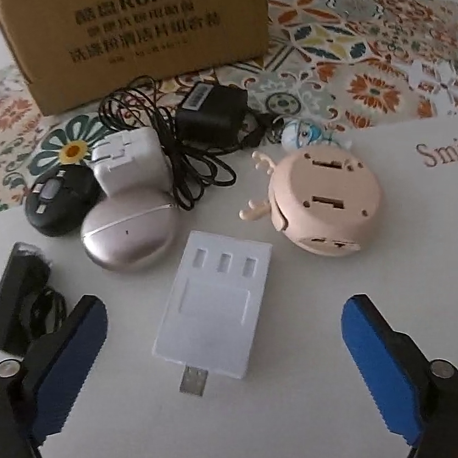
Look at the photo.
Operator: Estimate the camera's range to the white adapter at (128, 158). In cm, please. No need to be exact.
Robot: 20 cm
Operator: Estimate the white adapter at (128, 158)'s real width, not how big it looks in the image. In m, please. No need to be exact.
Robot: 0.05 m
